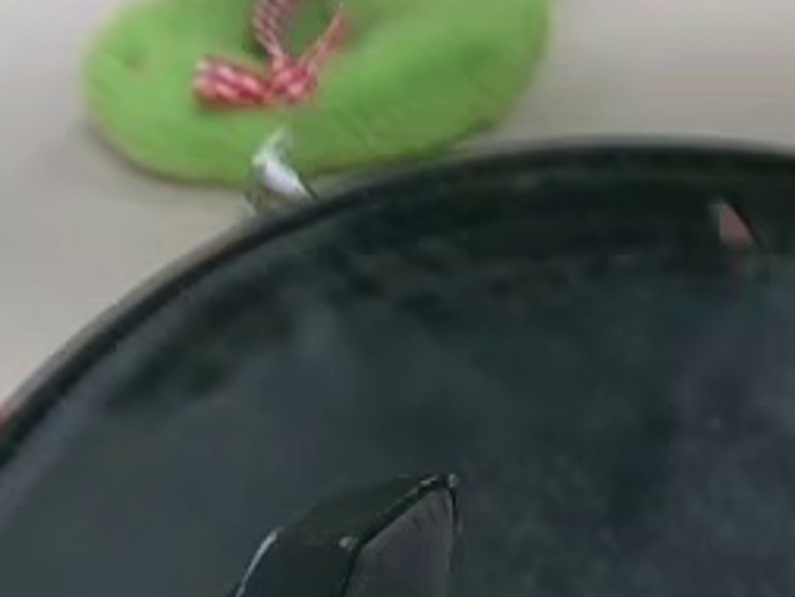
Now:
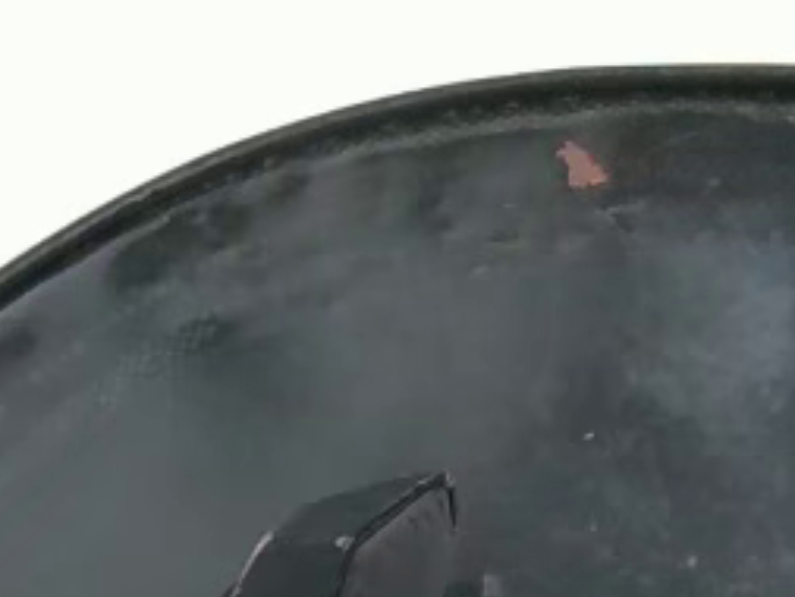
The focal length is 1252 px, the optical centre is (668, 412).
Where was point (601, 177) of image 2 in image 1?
[743, 234]
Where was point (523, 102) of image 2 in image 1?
[684, 165]
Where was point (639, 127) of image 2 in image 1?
[779, 198]
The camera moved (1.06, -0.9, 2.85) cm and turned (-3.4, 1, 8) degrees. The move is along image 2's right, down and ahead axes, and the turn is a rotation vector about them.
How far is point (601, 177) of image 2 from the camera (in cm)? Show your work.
In image 1: (743, 234)
Lens distortion: small
Corrected for the turn = (743, 234) rotated by (3.4, -1, -8) degrees = (691, 151)
Shift in x = 691 - 601 = 90 px
Pixels from centre = 691 - 668 = 23 px
Depth = (focal length × move right - pixels from centre × move ahead) / shift = (1252 × 1.06 - 23 × 2.85) / 90 = (1327.12 - 65.55) / 90 = 1261.57 / 90 = 14.0 cm
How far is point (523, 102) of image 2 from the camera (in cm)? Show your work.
In image 1: (684, 165)
Lens distortion: small
Corrected for the turn = (684, 165) rotated by (3.4, -1, -8) degrees = (622, 89)
Shift in x = 622 - 523 = 99 px
Pixels from centre = 622 - 668 = -46 px
Depth = (focal length × move right - pixels from centre × move ahead) / shift = (1252 × 1.06 - (-46) × 2.85) / 99 = (1327.12 - (-131.1)) / 99 = 1458.22 / 99 = 14.7 cm
